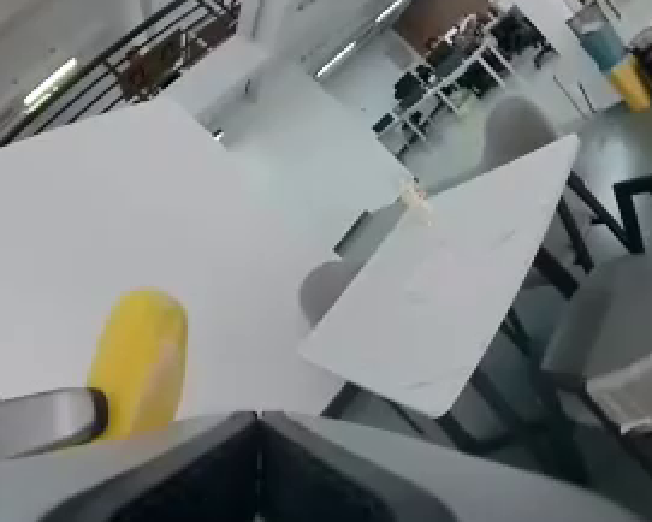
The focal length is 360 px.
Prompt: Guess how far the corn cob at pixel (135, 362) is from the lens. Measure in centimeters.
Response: 16.2 centimeters, roughly.

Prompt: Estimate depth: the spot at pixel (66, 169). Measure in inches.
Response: About 61.0 inches from the camera.

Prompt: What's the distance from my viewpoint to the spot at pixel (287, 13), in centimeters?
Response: Roughly 329.7 centimeters from the viewpoint.

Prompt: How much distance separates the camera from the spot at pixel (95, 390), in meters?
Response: The depth is 0.141 meters.

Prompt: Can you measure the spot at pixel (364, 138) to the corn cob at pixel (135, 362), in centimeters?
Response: approx 536.9 centimeters

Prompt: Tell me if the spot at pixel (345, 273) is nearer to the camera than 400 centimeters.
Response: yes

